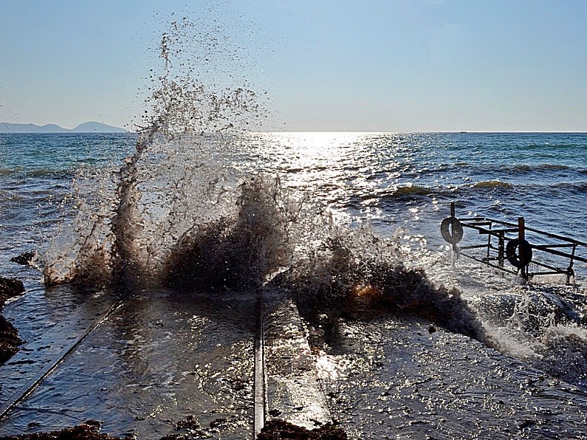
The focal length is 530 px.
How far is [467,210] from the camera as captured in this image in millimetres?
18572

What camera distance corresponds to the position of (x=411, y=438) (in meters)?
3.22

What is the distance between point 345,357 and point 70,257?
4389 mm

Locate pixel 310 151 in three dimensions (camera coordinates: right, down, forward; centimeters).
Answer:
(187, -747, 5831)

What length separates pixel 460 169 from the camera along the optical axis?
32.5 meters

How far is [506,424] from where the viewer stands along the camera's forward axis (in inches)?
136

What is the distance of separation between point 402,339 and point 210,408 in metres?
2.33

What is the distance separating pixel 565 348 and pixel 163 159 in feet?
20.9

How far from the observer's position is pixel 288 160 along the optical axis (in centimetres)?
4325

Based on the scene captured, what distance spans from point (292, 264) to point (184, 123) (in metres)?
2.99

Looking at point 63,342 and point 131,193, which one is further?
point 131,193

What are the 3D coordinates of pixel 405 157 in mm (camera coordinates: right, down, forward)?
(9266, -5145, 43754)

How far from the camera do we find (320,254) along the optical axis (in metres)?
7.23

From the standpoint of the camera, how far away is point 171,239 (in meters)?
7.42

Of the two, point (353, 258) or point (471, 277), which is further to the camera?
point (471, 277)

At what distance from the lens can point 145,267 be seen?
6.99 m

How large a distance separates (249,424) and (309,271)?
381 centimetres

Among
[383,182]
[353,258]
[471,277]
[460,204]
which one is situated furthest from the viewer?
[383,182]

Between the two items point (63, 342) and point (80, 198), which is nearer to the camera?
point (63, 342)

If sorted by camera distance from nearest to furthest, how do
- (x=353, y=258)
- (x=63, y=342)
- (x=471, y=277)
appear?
(x=63, y=342), (x=353, y=258), (x=471, y=277)

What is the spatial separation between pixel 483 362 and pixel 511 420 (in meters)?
1.02

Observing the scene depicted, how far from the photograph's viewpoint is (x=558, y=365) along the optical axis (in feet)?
15.9

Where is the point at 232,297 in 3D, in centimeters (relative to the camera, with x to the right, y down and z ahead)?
(-71, 89, 616)
